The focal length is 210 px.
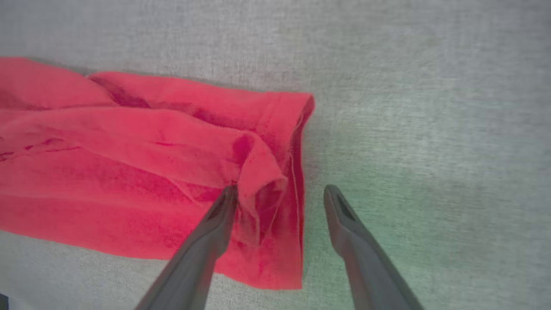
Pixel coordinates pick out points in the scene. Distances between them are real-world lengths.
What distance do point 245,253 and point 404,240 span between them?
8.4 cm

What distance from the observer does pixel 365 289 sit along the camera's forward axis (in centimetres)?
6.1

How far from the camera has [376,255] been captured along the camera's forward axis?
6.7 centimetres

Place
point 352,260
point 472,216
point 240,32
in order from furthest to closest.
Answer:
point 240,32
point 472,216
point 352,260

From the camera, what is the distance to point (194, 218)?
123 millimetres

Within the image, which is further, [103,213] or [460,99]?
[103,213]

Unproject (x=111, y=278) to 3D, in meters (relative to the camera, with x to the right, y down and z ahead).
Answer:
(-0.127, 0.096, 0.160)

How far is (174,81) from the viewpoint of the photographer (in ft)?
0.40

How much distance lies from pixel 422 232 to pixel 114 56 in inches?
8.93

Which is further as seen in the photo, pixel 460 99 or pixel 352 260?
pixel 460 99

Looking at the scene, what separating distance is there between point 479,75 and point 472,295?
0.359 feet

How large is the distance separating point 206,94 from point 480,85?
0.14 meters

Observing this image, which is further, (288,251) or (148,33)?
(148,33)

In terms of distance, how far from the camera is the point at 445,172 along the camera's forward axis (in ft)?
0.34

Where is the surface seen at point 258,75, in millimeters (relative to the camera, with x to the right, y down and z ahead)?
(-10, -47, 124)

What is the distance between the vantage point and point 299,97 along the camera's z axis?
100 mm

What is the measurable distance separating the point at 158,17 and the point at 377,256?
187 mm

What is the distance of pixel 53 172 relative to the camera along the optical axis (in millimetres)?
138

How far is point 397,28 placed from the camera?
10.9 cm

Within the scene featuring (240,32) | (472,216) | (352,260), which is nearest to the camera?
(352,260)

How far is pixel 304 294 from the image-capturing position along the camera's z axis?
0.12 metres

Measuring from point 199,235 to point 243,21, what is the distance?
4.83 inches

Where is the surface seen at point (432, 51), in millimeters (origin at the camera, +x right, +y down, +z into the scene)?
(81, -53, 105)
